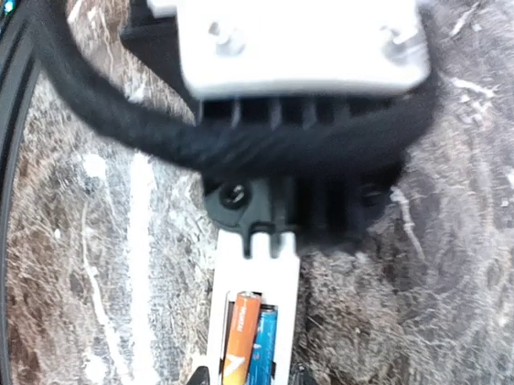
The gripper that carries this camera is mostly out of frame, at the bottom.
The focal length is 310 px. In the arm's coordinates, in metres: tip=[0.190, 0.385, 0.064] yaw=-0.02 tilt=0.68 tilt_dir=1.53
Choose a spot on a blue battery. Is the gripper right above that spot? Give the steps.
Blue battery: pixel (261, 358)
Going straight down, the gripper lands at: (250, 361)
Offset right in the picture ≈ 0.005 m
Offset up in the picture ≈ 0.001 m
Picture right, in the arm's axes = (cos(yaw), sin(yaw)) = (cos(-0.02), sin(-0.02)) = (1.000, -0.020)
Picture up, in the arm's axes = (-sin(yaw), cos(yaw)) = (0.020, 1.000)
Move = offset right × picture right + offset up × picture up = 0.005 × (1.000, -0.020) + 0.001 × (0.020, 1.000) = (0.005, 0.001) m
Target = tip + move = (0.190, 0.385) + (0.005, 0.001) = (0.195, 0.386) m
Length of the move = √(0.005² + 0.001²) = 0.005 m
Lined up (within 0.02 m)? 0.005 < 0.02, so yes
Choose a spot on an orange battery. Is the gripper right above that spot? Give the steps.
Orange battery: pixel (240, 340)
Going straight down, the gripper lands at: (250, 361)
Offset right in the picture ≈ -0.004 m
Offset up in the picture ≈ 0.009 m
Picture right, in the arm's axes = (cos(yaw), sin(yaw)) = (cos(-0.02), sin(-0.02)) = (1.000, -0.020)
Picture up, in the arm's axes = (-sin(yaw), cos(yaw)) = (0.020, 1.000)
Move = offset right × picture right + offset up × picture up = -0.004 × (1.000, -0.020) + 0.009 × (0.020, 1.000) = (-0.004, 0.009) m
Target = tip + move = (0.190, 0.385) + (-0.004, 0.009) = (0.186, 0.394) m
Length of the move = √((-0.004)² + 0.009²) = 0.010 m
Lined up (within 0.02 m)? 0.010 < 0.02, so yes
